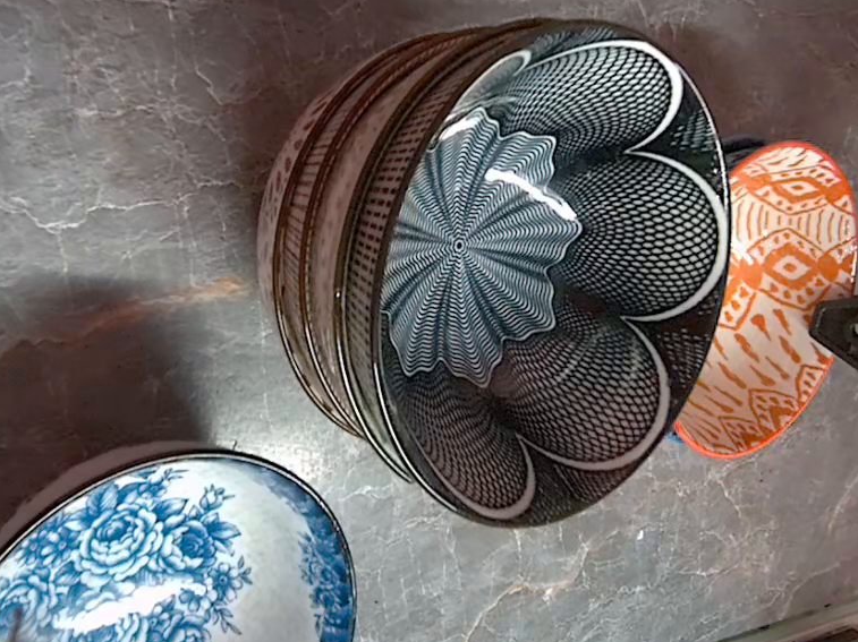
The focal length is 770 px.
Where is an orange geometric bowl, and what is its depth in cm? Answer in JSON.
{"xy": [795, 208], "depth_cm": 31.0}
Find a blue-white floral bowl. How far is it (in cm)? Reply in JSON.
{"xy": [183, 576], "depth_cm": 25.0}
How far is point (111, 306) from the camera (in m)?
0.232
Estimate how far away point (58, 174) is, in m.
0.217
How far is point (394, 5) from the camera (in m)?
0.265
